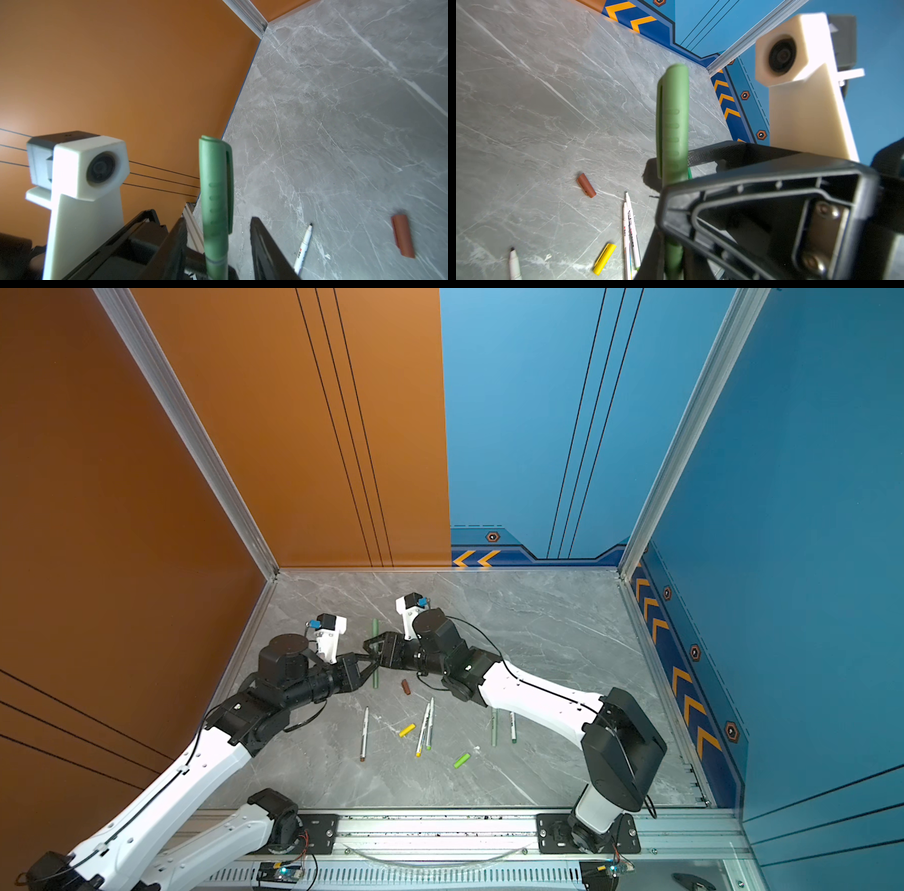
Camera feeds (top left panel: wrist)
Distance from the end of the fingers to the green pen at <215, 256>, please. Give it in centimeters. 1.9
